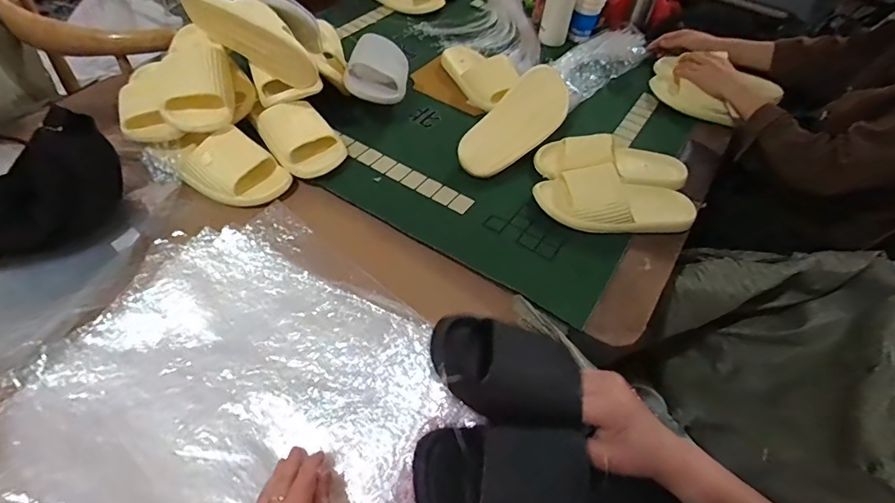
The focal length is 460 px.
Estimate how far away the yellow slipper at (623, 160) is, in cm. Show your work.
Opposite edges: (534, 155), (686, 168)
Actual size across the view ≈ 26.0 cm
Size in pixels = √((686 - 534)² + (168 - 155)²) = 153 px
Distance = focal length · actual size / size in pixels = 460 · 26.0 / 153 = 78.2 cm
